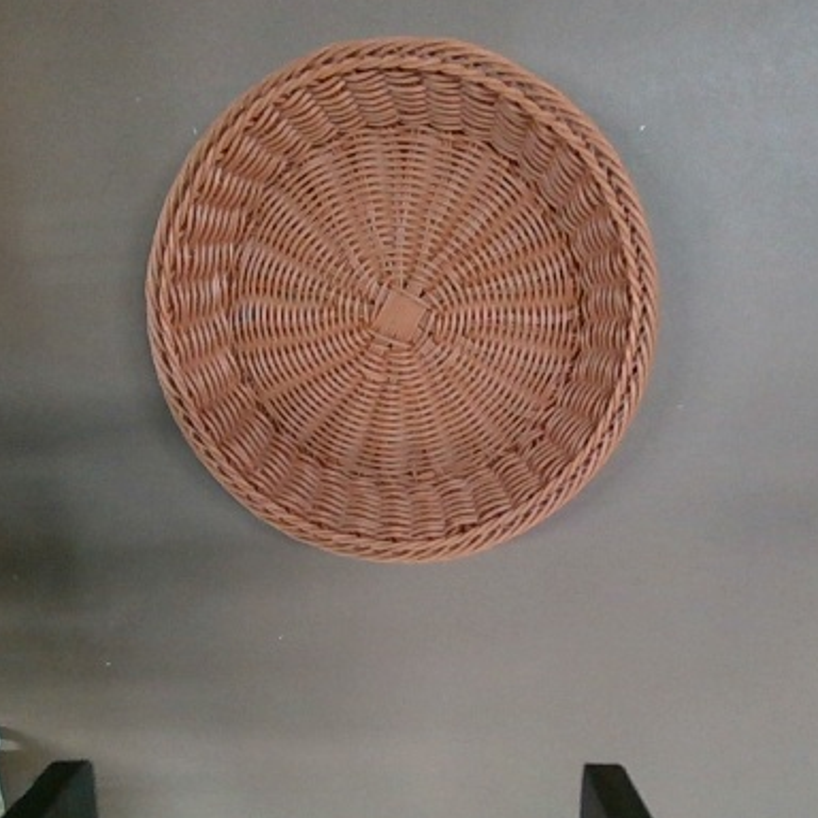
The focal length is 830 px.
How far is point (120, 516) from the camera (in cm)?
58.2
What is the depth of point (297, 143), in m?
0.476
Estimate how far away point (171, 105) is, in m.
0.494
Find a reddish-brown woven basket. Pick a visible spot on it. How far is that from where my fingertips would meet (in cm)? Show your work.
Where the fingertips would meet: at (345, 776), depth: about 16.3 cm
Reddish-brown woven basket: at (403, 282), depth: about 50.4 cm
Forward = object depth - fingertip depth = 50.4 - 16.3 = 34.1 cm
Right of the fingertips: about 1.0 cm
Down from the fingertips: about -19.2 cm
Total distance = sqrt(forward^2 + right^2 + down^2) = sqrt(34.1^2 + 1.0^2 + (-19.2)^2) = 39.1 cm
